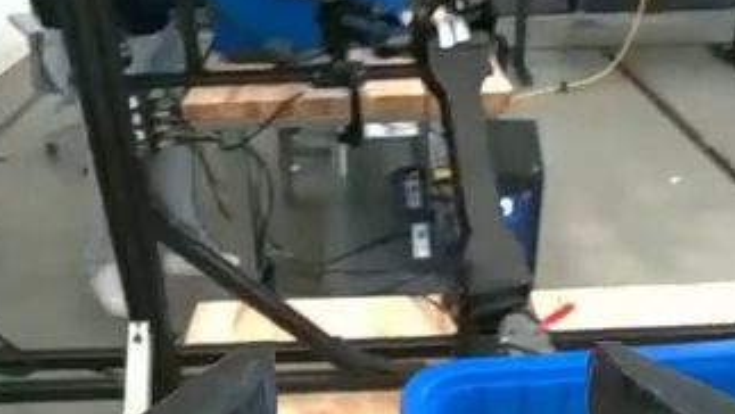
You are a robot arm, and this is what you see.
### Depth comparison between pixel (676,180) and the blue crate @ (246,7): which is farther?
It's pixel (676,180).

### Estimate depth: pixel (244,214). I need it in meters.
Around 1.922 m.

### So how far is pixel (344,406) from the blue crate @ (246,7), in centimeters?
That's roughly 141.7 cm.

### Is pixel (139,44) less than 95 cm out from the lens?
no

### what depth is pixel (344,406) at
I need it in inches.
31.6 in or so.

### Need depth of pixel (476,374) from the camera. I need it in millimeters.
Around 540 mm.

